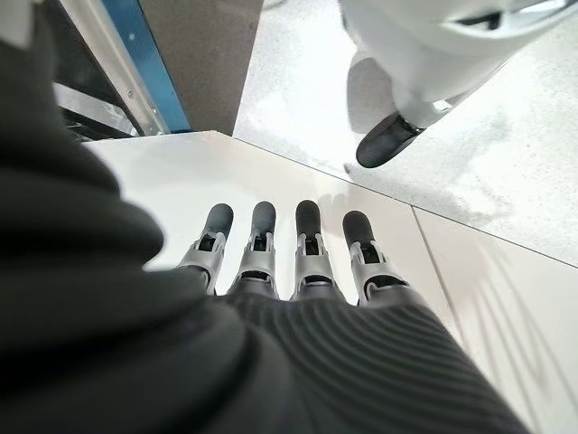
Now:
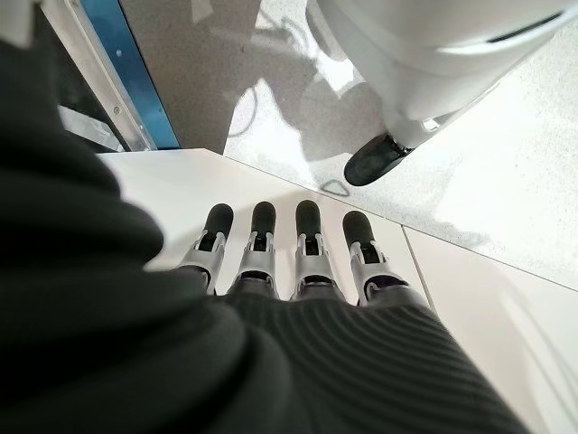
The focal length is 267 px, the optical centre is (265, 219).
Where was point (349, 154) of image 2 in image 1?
[362, 134]
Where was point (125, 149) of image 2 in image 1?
[138, 132]
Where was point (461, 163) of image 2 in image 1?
[473, 142]
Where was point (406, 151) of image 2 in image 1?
[418, 130]
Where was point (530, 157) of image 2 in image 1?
[543, 137]
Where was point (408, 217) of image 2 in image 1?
[417, 197]
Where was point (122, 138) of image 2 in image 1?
[135, 121]
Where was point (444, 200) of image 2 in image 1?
[454, 180]
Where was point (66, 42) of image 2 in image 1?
[81, 27]
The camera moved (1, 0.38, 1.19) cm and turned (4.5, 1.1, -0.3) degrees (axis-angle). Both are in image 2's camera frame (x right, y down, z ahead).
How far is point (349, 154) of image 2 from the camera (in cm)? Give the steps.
In image 1: (362, 134)
Lens distortion: small
With the camera's turn undone = (362, 134) rotated by (-4.5, -1.1, 0.3) degrees = (355, 158)
Shift in x = 355 − 349 = 6 px, too small to triangulate
Estimated depth ≈ 52.1 cm
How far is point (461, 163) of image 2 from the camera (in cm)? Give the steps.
In image 1: (473, 142)
Lens distortion: small
With the camera's turn undone = (473, 142) rotated by (-4.5, -1.1, 0.3) degrees = (461, 166)
Shift in y = 166 − 163 = 3 px, too small to triangulate
Estimated depth ≈ 45.9 cm
